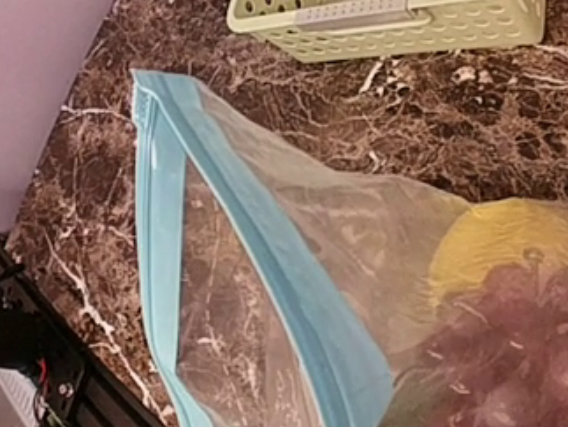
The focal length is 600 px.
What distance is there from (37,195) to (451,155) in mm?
507

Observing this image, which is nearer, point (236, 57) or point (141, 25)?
point (236, 57)

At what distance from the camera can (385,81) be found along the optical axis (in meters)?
0.411

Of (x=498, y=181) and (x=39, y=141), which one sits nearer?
(x=498, y=181)

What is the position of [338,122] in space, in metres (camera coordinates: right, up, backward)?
(0.039, 0.066, -0.429)

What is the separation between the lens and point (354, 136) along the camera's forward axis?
0.417 metres

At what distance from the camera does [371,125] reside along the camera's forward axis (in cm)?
41.0

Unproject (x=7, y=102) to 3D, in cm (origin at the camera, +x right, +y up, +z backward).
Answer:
(-34.2, 13.1, -68.2)

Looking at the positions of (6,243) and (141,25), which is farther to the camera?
(6,243)

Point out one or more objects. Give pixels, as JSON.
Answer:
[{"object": "zip-top bag", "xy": [356, 215]}, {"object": "zipper", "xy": [264, 259]}, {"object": "rounded yellow lemon", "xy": [505, 241]}]

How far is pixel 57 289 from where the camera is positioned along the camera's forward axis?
602 mm

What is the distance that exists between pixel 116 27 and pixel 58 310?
32.6 cm

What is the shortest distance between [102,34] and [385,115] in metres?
0.431

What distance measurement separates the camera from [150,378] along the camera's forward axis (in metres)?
0.482

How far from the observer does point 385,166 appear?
0.394 meters

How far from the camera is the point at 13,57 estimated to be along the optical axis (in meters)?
0.666

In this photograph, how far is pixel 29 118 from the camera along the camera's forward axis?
70.7cm

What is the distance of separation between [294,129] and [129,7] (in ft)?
1.095
